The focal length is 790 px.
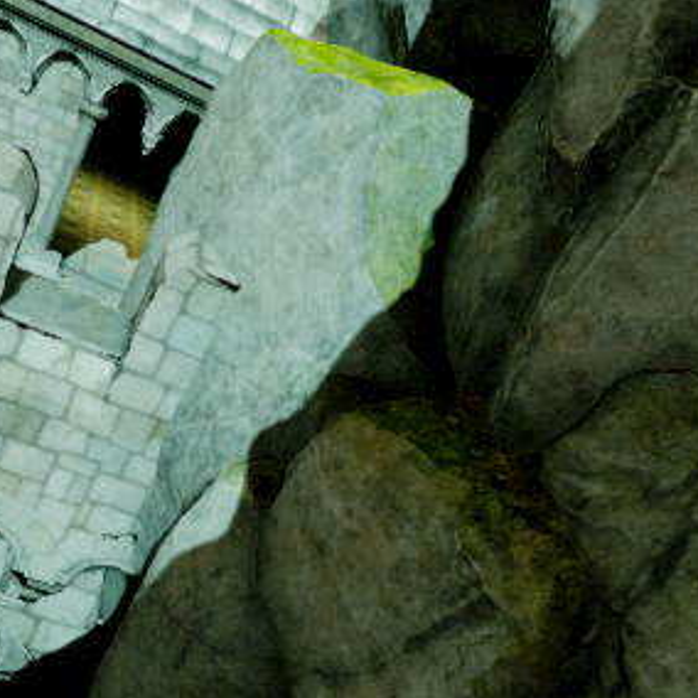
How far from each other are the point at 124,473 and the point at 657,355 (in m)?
4.10

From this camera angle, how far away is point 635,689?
3.90 m

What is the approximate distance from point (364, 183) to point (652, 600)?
3122 millimetres

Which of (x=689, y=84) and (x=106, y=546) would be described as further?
(x=106, y=546)

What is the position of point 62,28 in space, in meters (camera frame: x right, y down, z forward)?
(-3.89, -4.30, 10.50)

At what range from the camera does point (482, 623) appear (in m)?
4.41

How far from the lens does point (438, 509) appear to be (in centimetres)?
467

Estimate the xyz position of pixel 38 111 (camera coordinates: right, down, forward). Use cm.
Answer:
(-450, -341, 1104)

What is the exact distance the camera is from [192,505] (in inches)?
221

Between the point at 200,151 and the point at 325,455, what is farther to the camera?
the point at 200,151

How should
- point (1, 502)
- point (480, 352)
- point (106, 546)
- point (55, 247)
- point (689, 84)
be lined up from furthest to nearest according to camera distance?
point (55, 247) → point (106, 546) → point (1, 502) → point (480, 352) → point (689, 84)

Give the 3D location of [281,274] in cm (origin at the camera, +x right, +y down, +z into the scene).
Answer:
(-54, -54, 592)

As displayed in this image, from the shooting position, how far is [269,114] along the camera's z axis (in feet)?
19.8

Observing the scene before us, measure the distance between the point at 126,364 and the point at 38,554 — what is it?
2079 mm

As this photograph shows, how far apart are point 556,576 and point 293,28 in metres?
10.3

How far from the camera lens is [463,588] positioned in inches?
177

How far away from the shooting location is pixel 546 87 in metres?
5.75

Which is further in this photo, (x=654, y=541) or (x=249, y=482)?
(x=249, y=482)

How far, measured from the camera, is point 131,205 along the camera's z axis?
1906 centimetres

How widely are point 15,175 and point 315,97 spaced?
7.24 feet

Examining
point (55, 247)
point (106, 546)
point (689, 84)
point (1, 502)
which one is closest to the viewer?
point (689, 84)

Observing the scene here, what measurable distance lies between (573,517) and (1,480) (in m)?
4.49

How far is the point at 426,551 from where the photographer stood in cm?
463
